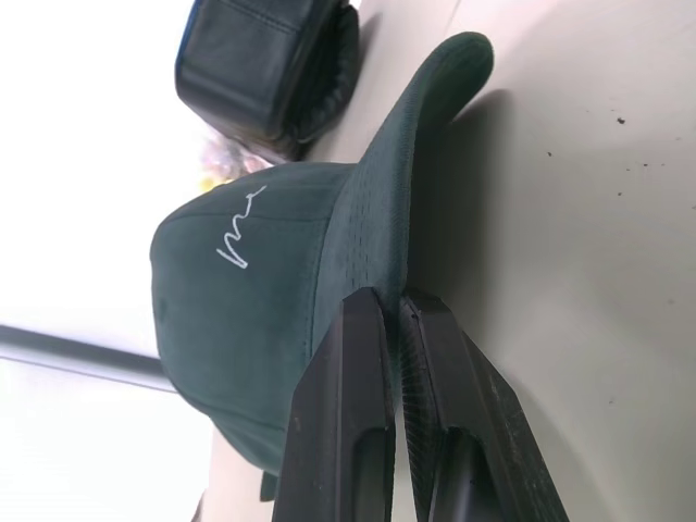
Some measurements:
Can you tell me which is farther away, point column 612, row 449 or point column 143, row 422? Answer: point column 143, row 422
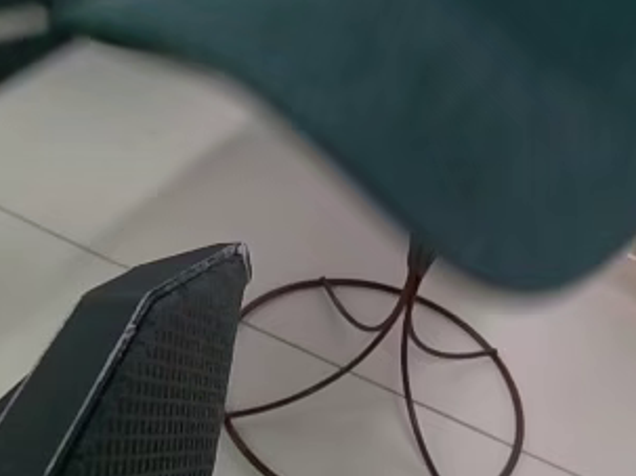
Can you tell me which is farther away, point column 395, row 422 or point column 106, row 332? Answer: point column 395, row 422
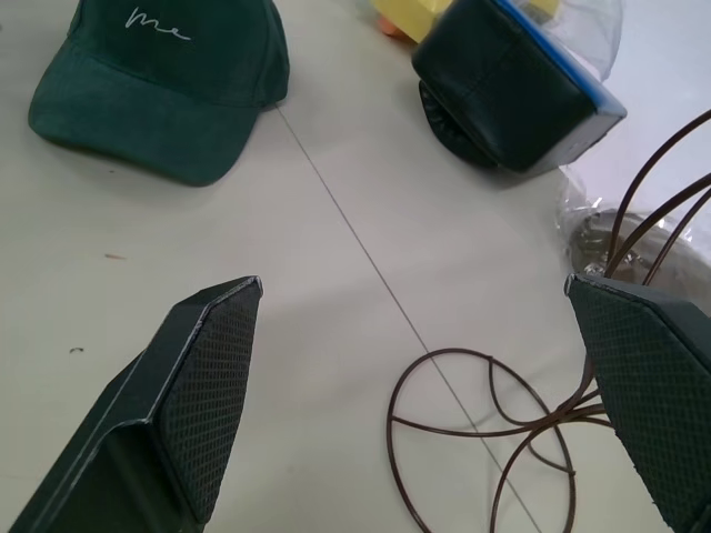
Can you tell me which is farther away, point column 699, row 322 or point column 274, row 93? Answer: point column 274, row 93
